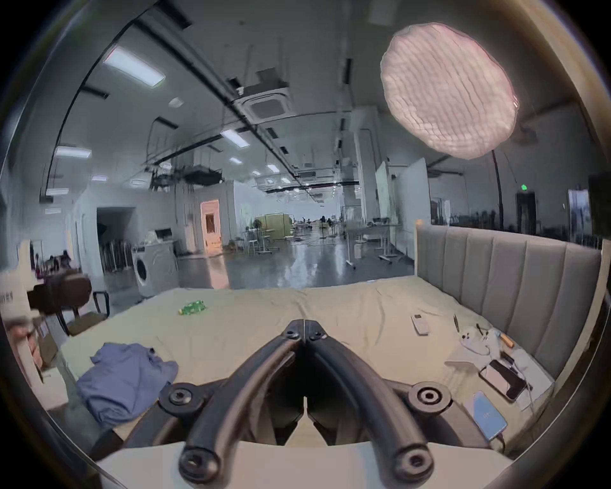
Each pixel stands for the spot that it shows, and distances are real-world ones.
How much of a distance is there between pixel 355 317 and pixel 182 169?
26.382 ft

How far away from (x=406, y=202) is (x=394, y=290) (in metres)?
2.962

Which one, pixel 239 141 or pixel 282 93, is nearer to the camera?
pixel 282 93

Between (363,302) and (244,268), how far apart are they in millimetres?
3620

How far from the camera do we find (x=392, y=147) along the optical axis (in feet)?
18.668

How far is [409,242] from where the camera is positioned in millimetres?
3231

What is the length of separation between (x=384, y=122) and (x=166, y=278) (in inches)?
307.23

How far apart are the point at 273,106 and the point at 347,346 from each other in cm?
390.7

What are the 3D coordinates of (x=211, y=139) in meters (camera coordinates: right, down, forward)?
(-2.857, -3.198, 4.419)

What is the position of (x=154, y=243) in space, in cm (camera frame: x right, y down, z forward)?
(-233.7, -1.7, 215.0)

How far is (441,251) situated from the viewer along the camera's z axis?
78.7 centimetres

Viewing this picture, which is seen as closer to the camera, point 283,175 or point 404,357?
point 404,357

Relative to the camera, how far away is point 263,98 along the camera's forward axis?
2.540 metres

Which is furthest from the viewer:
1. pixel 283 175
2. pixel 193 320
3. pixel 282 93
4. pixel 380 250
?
pixel 283 175

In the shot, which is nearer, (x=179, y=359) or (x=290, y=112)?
(x=179, y=359)

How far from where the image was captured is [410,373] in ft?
1.169

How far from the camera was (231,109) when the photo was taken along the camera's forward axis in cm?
305.8

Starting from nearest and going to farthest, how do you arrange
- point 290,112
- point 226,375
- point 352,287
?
point 226,375
point 352,287
point 290,112

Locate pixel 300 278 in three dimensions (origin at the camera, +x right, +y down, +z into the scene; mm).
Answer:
(-93, 564, 3002)

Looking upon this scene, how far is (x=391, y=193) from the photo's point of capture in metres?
3.719

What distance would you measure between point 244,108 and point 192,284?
11.802 feet

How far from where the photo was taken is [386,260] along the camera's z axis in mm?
3366

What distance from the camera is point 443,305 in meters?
0.630
